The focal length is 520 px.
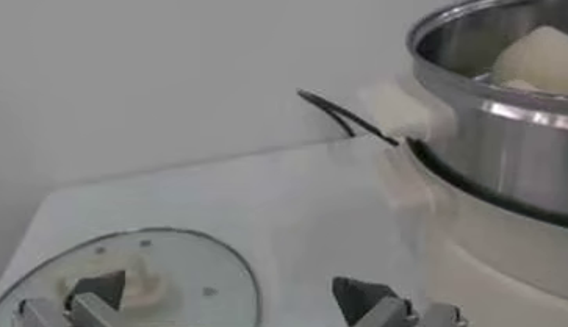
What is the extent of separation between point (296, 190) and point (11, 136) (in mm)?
408

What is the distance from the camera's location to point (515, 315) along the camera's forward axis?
36.6 cm

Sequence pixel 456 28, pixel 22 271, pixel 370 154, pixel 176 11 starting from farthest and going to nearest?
pixel 370 154 → pixel 176 11 → pixel 22 271 → pixel 456 28

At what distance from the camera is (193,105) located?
70.6 cm

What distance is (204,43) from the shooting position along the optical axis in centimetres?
67.0

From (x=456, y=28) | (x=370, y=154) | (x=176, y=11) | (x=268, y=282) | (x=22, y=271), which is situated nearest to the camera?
(x=456, y=28)

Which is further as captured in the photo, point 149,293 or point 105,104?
point 105,104

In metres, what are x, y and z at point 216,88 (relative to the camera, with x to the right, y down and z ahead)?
(-0.093, -0.103, 0.700)

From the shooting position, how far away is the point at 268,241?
1.874ft

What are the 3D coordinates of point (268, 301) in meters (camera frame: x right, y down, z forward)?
(-0.016, 0.130, 0.490)

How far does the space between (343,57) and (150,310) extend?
414 millimetres

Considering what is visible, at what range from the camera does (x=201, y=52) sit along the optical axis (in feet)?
2.214

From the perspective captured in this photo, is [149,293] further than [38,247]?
No

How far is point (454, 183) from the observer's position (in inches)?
14.07

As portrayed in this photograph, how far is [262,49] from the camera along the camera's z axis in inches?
26.97

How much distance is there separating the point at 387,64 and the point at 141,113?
341 millimetres

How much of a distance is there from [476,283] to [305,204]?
267mm

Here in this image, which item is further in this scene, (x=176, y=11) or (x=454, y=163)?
(x=176, y=11)

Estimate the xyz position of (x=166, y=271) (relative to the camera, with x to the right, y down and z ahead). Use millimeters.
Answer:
(-125, 114, 534)

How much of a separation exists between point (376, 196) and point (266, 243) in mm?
147

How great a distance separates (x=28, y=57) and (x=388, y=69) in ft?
1.587

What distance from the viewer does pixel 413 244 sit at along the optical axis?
545 mm

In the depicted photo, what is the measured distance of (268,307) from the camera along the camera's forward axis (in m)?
0.484
